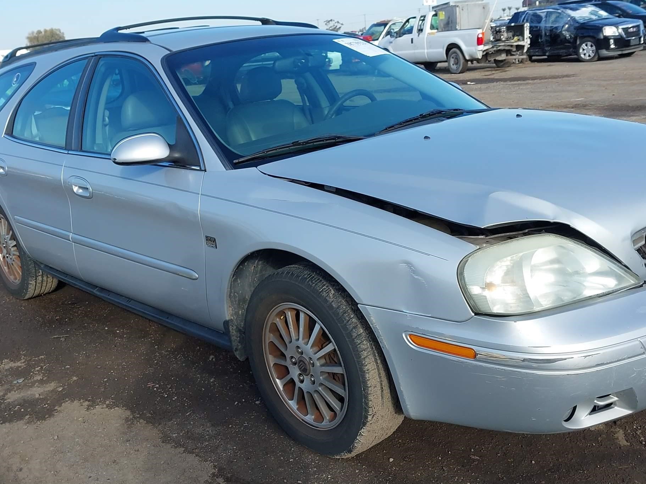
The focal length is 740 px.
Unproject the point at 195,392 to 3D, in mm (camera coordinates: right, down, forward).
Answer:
(-638, 751, 3683)

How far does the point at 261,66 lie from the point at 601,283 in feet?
6.60

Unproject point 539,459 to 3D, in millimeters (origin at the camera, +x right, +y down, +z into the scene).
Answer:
(835, 837, 2823)

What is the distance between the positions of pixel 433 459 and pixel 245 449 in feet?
2.59

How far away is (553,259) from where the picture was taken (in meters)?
2.34

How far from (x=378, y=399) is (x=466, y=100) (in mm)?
1960

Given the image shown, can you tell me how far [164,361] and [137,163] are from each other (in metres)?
1.37

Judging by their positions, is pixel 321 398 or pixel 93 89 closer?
pixel 321 398

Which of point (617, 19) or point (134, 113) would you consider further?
point (617, 19)

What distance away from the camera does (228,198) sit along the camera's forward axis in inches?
120

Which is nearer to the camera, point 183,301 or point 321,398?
point 321,398

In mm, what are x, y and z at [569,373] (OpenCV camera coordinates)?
(738, 394, 2197)

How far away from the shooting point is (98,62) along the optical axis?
13.1 ft

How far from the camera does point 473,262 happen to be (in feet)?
7.57

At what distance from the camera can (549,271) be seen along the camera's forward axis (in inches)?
91.7

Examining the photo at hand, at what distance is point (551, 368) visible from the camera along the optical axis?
220cm

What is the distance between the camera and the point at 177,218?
3.30m

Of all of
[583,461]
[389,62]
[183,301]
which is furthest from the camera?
[389,62]

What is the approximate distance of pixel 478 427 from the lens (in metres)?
2.54

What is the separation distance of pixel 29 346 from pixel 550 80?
14.9 meters

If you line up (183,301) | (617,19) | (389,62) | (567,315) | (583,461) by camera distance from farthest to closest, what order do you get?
(617,19)
(389,62)
(183,301)
(583,461)
(567,315)

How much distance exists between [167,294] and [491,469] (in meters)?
1.70

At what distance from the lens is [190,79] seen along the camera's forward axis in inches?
137
